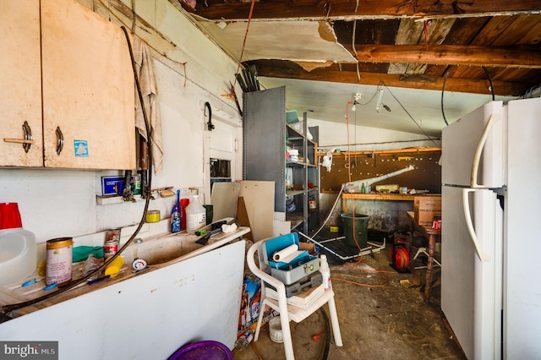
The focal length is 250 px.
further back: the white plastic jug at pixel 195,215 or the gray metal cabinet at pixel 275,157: The gray metal cabinet.
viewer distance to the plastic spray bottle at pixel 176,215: 6 feet.
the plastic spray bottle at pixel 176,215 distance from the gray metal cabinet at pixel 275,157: 4 feet.
